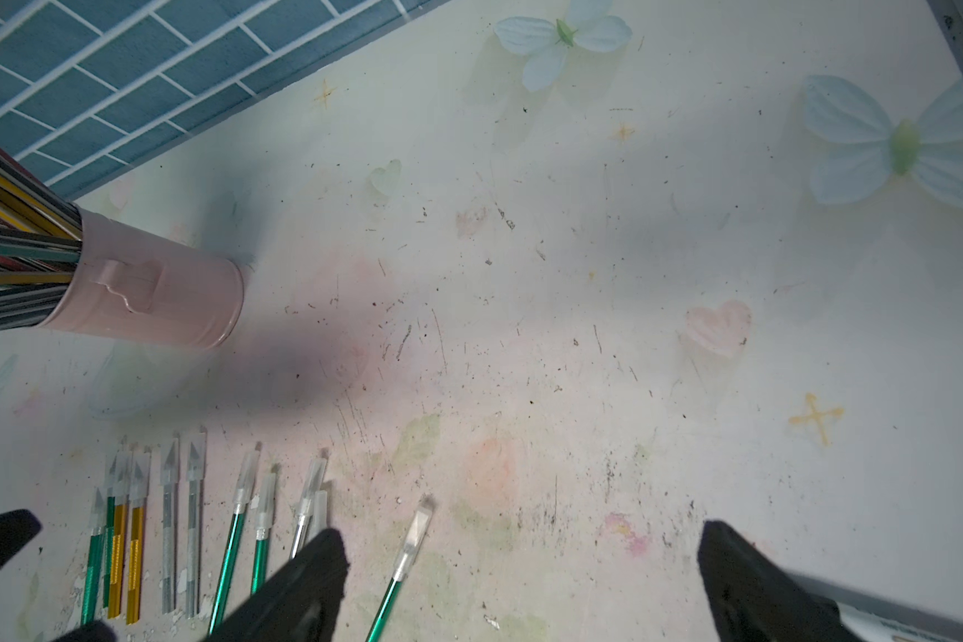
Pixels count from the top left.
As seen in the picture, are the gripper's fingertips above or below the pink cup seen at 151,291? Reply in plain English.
The gripper's fingertips appear below the pink cup seen at 151,291 in the picture.
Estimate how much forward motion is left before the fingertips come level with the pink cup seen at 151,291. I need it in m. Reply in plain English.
The axial distance from the jaws to the pink cup seen at 151,291 is 0.219 metres.
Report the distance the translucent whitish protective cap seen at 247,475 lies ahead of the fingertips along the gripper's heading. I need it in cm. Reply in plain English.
Along the gripper's pointing direction, the translucent whitish protective cap seen at 247,475 lies ahead of the fingertips by 17.3 centimetres.
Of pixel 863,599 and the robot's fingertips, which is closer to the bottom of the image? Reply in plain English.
Pixel 863,599 is closer to the bottom edge than the robot's fingertips.
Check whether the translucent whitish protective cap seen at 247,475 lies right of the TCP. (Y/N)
N
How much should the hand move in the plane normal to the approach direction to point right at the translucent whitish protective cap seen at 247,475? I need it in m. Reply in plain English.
The alignment correction needed for the translucent whitish protective cap seen at 247,475 in the gripper frame is 0.234 metres left and 0.166 metres down.
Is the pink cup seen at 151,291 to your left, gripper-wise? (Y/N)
Y
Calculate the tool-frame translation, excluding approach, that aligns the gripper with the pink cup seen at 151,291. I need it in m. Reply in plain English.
To center the pink cup seen at 151,291 on the tool axis, the gripper moves 0.297 metres left and 0.023 metres down.
